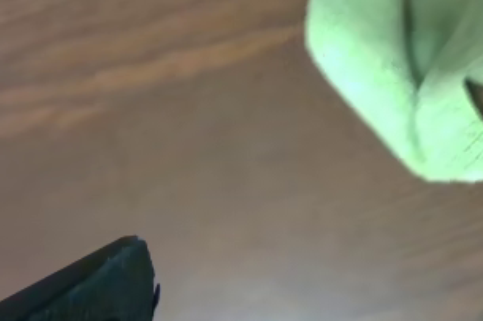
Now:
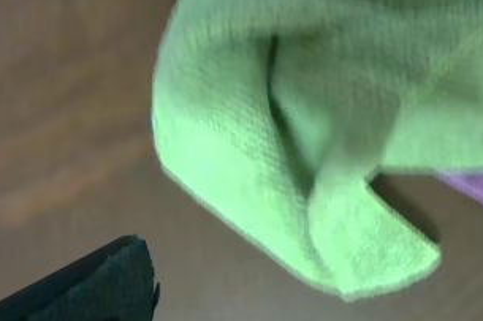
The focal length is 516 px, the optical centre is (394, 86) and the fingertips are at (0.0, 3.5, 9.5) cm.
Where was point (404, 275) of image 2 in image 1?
[481, 176]
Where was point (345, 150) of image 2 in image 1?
[454, 50]
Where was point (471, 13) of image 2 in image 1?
out of view
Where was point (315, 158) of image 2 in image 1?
[428, 59]
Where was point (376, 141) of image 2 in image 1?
[481, 43]
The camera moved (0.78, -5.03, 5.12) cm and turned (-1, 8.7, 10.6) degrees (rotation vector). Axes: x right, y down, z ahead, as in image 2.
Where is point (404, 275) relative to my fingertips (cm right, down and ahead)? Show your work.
Same point in image 1: (481, 176)
Lens distortion: small
With the camera's turn undone = (481, 176) rotated by (1, -8.7, -10.6) degrees = (416, 155)
Disparity in y = 155 − 275 = -120 px
Pixels from centre = 155 − 86 = 69 px
Depth = (focal length × move down − pixels from centre × move ahead) ÷ disparity = (516 × (-5.03) − 69 × 5.12) ÷ (-120) = (-2595.48 − 353.28) ÷ (-120) = -2948.76 ÷ (-120) = 24.6 cm
Right of the camera = (x − centre x) × depth ÷ focal length = (404 − 394) × 24.6 ÷ 516 = 0.5 cm
Down from the camera = (y − centre y) × depth ÷ focal length = (275 − 86) × 24.6 ÷ 516 = 9.0 cm
From the fingertips = (right, down, depth) − fingertips = (0.5, 9.0, 24.6) − (0.0, 3.5, 9.5) = (0.5, 5.5, 15.1) cm
Between the fingers? no
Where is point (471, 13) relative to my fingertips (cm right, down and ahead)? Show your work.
Same point in image 1: out of view, so can't triangulate
Depth ≈ 19.0 cm
Right of the camera = (x − centre x) × depth ÷ focal length = (471 − 394) × 19.0 ÷ 516 = 2.8 cm
Down from the camera = (y − centre y) × depth ÷ focal length = (13 − 86) × 19.0 ÷ 516 = -2.7 cm
From the fingertips = (right, down, depth) − fingertips = (2.8, -2.7, 19.0) − (0.0, 3.5, 9.5) = (2.8, -6.2, 9.5) cm
Between the fingers? no
